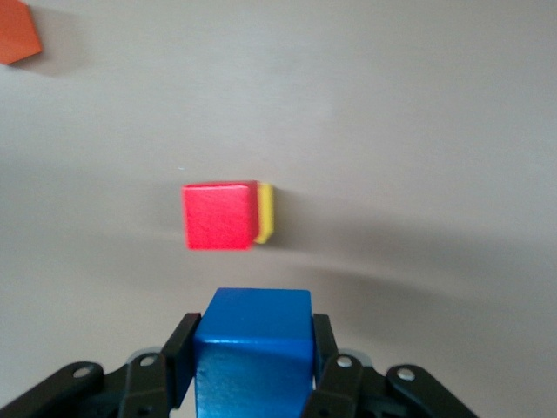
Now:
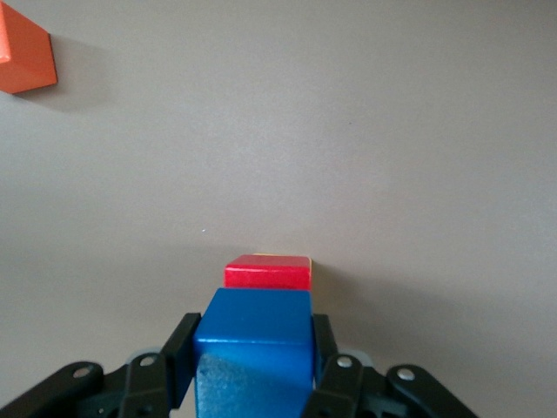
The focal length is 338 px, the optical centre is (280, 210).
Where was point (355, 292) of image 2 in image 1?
[311, 210]
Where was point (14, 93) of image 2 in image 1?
[8, 64]
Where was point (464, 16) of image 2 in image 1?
out of view
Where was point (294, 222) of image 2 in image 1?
[254, 154]
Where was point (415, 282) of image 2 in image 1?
[361, 197]
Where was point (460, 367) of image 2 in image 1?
[403, 266]
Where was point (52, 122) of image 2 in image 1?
[44, 86]
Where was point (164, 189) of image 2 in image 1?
[145, 136]
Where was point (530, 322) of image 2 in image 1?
[460, 224]
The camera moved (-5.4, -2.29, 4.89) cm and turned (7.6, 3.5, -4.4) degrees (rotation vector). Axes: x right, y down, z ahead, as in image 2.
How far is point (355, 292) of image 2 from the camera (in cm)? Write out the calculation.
In image 1: (311, 210)
Lens distortion: small
With the camera's turn undone = (311, 210) rotated by (-7.6, -3.5, 4.4) degrees = (289, 257)
Shift in x = 289 − 355 = -66 px
Pixels from centre = 289 − 280 = 9 px
Depth = (focal length × move right − pixels from centre × move ahead) ÷ shift = (338 × (-5.4) − 9 × 4.89) ÷ (-66) = (-1825.2 − 44.01) ÷ (-66) = -1869.21 ÷ (-66) = 28.3 cm
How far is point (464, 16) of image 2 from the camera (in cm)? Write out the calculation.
In image 1: out of view, so can't triangulate
Depth by eye ≈ 27.0 cm
